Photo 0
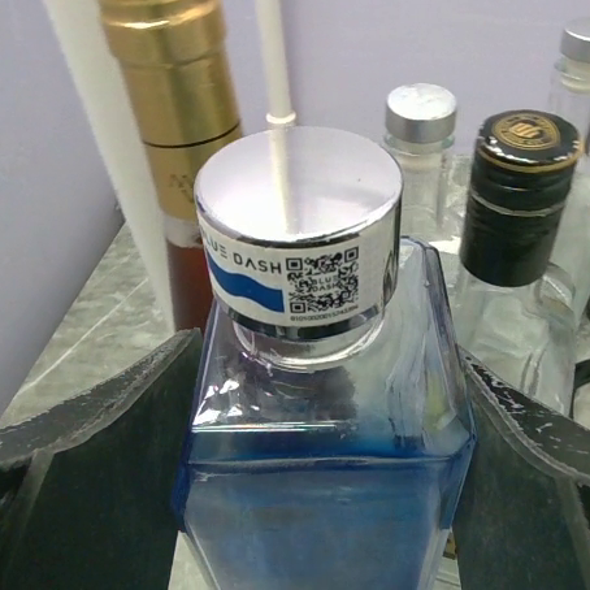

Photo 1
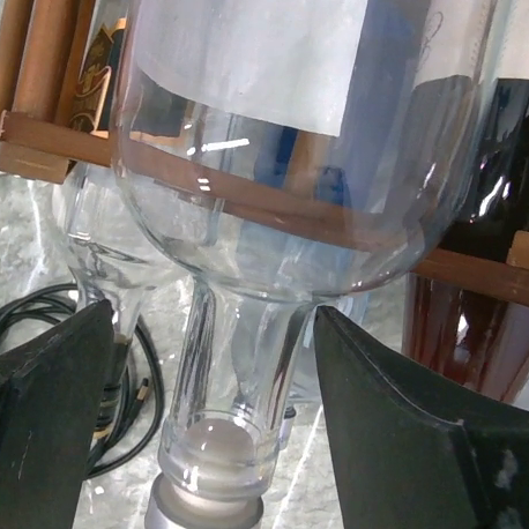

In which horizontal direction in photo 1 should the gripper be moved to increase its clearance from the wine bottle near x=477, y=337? left
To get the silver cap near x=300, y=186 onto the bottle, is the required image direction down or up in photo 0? down
